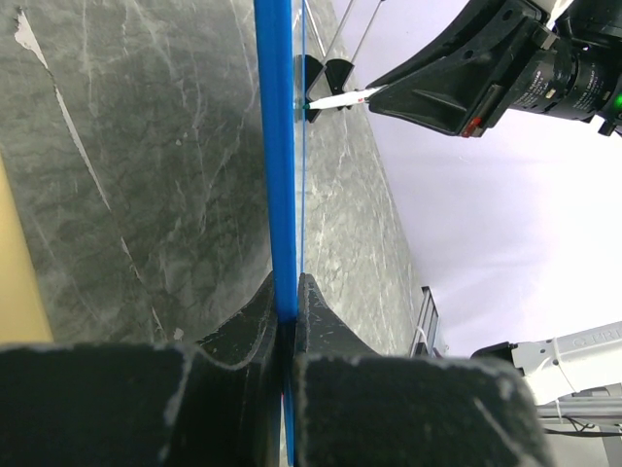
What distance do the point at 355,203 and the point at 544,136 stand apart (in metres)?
0.388

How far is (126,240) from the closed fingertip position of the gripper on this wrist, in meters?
0.101

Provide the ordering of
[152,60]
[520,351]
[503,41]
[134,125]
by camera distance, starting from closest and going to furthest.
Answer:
[134,125]
[152,60]
[503,41]
[520,351]

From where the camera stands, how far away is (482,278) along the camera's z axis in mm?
769

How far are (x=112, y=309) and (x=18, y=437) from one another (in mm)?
166

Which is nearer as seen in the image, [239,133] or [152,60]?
[152,60]

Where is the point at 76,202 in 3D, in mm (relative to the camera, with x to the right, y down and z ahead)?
(-109, -15, 176)

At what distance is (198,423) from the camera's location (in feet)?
0.129

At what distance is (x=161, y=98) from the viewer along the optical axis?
0.242 meters

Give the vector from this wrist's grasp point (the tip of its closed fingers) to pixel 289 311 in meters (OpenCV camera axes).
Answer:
(0.001, 0.002, -0.050)

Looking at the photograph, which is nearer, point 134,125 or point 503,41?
point 134,125

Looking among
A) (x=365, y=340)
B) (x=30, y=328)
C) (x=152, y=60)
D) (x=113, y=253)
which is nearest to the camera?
(x=30, y=328)

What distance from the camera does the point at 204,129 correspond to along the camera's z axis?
27.3cm

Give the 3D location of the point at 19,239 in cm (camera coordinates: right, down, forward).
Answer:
(-10.9, 0.1, 14.1)

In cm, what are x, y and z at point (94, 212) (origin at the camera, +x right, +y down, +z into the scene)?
(-10.4, -1.1, 18.4)

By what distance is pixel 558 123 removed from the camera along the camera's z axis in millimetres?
638

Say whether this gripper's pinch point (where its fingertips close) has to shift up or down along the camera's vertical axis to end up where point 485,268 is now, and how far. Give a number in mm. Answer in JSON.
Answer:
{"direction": "down", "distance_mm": 47}

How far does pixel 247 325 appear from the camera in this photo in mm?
91

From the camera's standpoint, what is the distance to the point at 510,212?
710 mm

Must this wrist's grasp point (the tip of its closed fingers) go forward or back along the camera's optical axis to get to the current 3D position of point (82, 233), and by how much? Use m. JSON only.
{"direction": "forward", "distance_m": 0.026}

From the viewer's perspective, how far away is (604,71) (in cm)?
31.1

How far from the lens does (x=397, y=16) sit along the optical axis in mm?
679

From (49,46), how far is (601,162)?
0.769 metres

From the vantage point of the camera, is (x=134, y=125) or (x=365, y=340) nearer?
(x=134, y=125)

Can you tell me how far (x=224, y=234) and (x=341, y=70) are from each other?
375 mm

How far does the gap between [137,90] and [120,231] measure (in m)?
0.090

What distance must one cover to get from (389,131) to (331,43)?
7.86 inches
